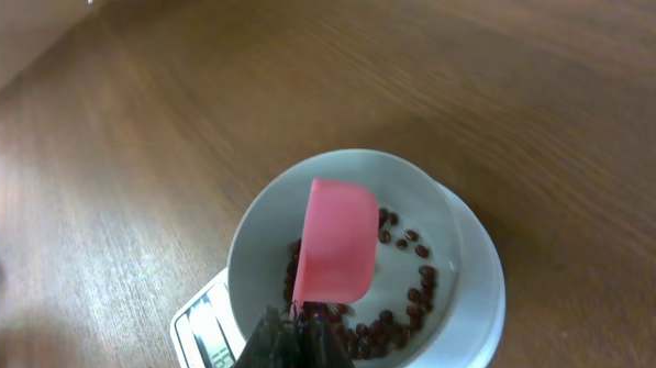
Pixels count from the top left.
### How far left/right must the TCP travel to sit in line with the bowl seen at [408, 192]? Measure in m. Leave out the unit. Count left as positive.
-0.058

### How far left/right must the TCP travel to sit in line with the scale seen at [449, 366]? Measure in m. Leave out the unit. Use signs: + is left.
-0.073

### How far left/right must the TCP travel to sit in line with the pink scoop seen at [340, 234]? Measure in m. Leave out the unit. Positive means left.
-0.011

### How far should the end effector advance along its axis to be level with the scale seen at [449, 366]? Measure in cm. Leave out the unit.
5.4

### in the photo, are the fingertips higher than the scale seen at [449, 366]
yes

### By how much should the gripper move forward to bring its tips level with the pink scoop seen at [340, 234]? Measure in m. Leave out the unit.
0.020

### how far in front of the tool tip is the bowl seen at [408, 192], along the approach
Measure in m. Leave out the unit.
0.108

